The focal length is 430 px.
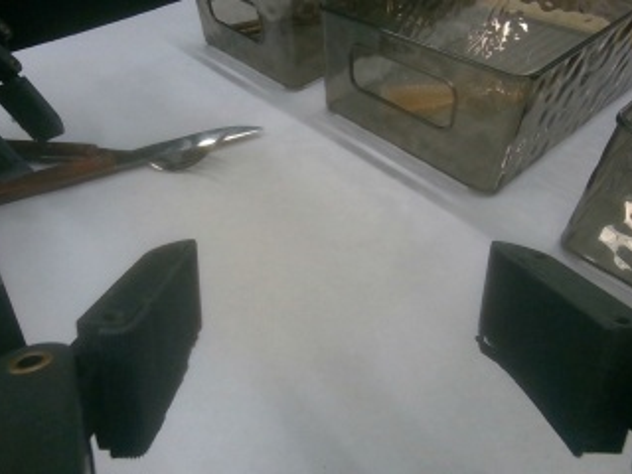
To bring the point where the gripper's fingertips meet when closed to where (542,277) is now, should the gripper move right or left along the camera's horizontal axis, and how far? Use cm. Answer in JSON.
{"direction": "right", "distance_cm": 3.8}

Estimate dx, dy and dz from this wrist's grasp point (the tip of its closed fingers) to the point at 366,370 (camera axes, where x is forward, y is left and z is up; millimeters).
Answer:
(78, -17, -52)

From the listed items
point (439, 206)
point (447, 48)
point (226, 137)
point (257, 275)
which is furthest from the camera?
point (447, 48)

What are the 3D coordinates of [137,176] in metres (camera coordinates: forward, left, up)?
(0.294, 0.124, 0.042)

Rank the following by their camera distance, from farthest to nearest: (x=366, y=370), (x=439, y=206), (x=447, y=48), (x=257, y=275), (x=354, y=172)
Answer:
(x=447, y=48) > (x=354, y=172) > (x=439, y=206) > (x=257, y=275) > (x=366, y=370)

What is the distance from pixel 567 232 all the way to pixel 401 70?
129 millimetres

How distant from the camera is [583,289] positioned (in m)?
0.079

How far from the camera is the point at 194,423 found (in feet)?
0.584

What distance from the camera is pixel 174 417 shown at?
0.180 metres

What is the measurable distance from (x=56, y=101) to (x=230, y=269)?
26.6cm

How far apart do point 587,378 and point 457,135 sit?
0.655 ft

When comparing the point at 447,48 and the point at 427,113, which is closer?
the point at 427,113

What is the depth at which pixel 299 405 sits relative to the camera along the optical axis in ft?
0.595

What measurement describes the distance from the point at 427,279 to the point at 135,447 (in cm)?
17.7

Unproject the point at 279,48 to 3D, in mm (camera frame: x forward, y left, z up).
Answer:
(338, 29, 149)

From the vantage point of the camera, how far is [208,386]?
0.189 metres

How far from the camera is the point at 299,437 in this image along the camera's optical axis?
0.173 metres

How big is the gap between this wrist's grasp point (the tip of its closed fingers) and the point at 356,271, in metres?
0.118

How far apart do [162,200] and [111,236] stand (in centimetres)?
3.9

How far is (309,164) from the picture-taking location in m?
0.293

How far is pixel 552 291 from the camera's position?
0.078 m

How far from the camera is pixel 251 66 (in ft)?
1.262

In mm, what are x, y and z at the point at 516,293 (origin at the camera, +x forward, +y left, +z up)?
(88, -41, -11)

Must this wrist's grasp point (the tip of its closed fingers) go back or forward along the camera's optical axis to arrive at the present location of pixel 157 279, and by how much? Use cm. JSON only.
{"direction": "back", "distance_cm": 3.5}

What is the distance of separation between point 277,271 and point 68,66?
34.8 cm

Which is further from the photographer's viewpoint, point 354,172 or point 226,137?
point 226,137

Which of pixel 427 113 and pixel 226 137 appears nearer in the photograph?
pixel 427 113
